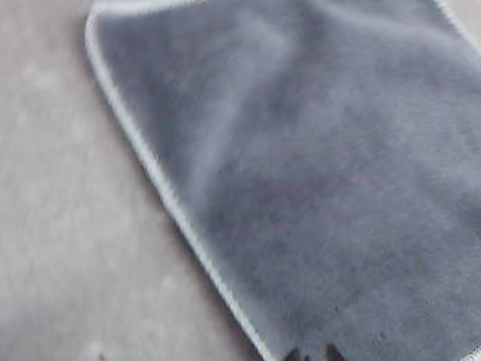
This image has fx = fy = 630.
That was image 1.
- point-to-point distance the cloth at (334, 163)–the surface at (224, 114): 64 mm
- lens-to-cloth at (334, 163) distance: 335 mm
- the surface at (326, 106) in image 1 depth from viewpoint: 354 mm
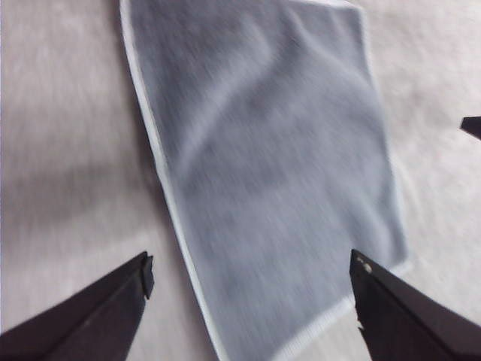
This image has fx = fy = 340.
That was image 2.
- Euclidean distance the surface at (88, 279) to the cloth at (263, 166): 125 mm
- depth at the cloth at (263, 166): 235 mm
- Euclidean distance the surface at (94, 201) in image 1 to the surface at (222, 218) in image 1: 60 mm
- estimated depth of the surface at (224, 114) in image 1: 337 mm
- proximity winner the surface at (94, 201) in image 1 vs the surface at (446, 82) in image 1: the surface at (94, 201) in image 1
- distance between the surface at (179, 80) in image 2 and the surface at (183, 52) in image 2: 18 mm
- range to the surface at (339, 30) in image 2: 300 mm
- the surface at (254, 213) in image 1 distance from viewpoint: 311 mm
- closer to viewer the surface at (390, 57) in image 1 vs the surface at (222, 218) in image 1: the surface at (222, 218) in image 1
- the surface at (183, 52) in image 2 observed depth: 211 mm
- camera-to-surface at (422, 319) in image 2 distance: 82 mm
